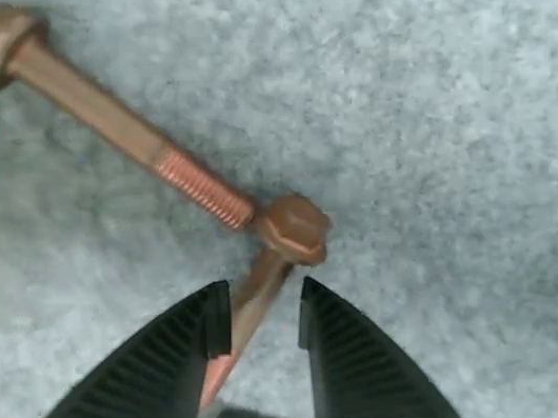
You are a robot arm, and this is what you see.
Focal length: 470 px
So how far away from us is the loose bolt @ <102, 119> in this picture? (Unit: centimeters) 10.9 cm
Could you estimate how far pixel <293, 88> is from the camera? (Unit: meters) 0.117 m
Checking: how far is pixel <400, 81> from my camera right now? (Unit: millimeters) 117 mm
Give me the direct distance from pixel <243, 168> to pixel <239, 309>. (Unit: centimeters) 3.6 cm
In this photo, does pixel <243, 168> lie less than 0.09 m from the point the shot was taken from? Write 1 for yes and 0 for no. 0
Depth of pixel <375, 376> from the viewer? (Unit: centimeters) 8.5 cm
